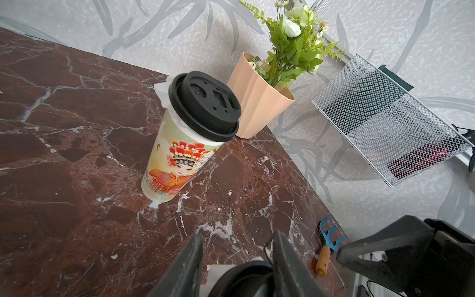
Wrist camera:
You're trying to reach the black lid at column 205, row 103. Move left or right?
(a) left
(b) right
-> a
The cup at column 200, row 124 is to the right of the end effector, true?
(a) Yes
(b) No
-> b
Robot, how far forward along the tool axis is the cup at column 200, row 124 from your fingertips?
(a) 6.3 inches
(b) 3.6 inches
-> b
2 inches forward along the gripper axis — would that still leave it short of the black lid at column 205, row 103?
(a) Yes
(b) No
-> a
Teleop check: in the wrist view, should I jog up or down to line up with the cup at column 200, row 124, and how far?
(a) down: 1.3 inches
(b) up: 1.3 inches
-> b
